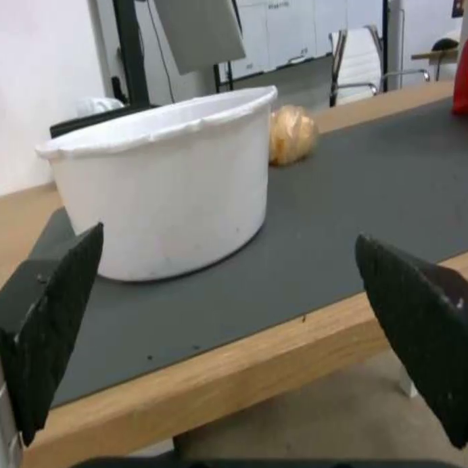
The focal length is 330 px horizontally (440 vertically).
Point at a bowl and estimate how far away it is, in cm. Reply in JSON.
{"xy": [169, 191], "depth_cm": 23.7}
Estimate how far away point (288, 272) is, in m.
0.254
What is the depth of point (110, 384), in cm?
19.7
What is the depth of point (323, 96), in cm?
325.5
